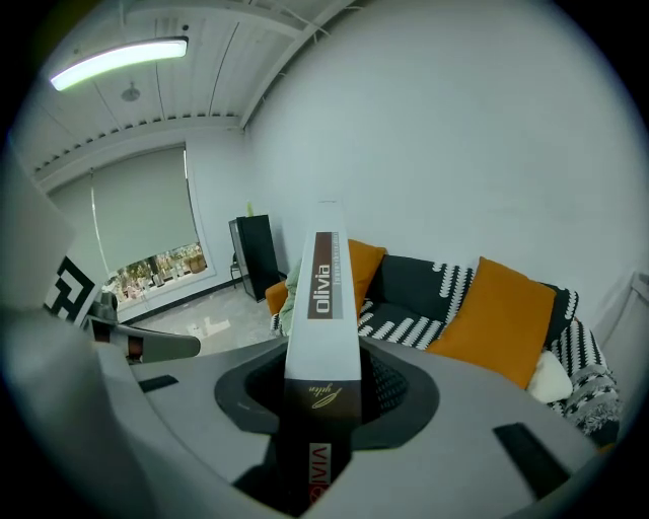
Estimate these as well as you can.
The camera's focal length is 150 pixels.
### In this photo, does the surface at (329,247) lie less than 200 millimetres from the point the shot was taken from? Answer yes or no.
yes

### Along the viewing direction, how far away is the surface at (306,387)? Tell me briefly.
The depth is 61 millimetres.

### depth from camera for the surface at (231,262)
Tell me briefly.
It's 2383 millimetres away.

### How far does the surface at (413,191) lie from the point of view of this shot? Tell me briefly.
Its depth is about 738 millimetres.

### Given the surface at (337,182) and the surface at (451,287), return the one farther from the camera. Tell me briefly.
My answer is the surface at (337,182).

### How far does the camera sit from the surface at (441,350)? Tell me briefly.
Close to 409 millimetres.

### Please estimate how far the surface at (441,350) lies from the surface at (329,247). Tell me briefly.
588 millimetres or so.

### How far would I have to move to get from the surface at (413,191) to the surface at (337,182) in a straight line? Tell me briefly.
Best guess: 587 millimetres.

